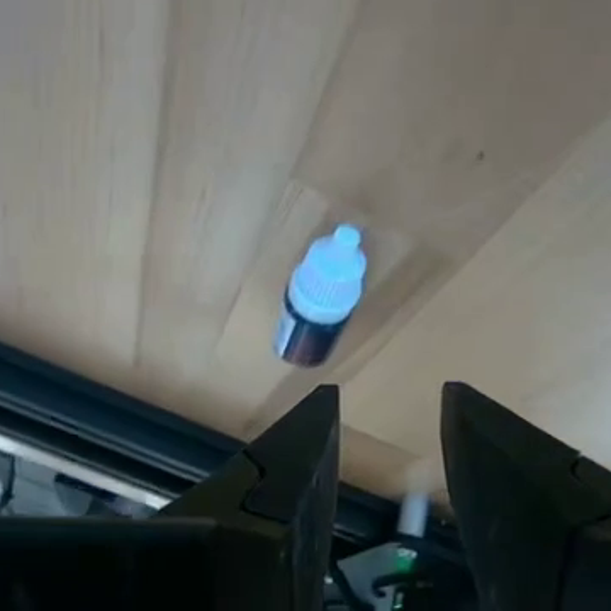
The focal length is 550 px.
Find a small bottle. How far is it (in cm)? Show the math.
Pixel: (325, 289)
Endpoints: (290, 278), (352, 309)
Size in the image = √((352 − 290)² + (309 − 278)²) = 69 px
Actual size ≈ 1.7 cm
Depth = focal length × actual size ÷ size in the image = 550 × 1.7 ÷ 69 = 13.6 cm
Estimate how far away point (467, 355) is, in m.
0.164
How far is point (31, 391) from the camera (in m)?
0.240
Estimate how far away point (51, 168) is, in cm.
14.5
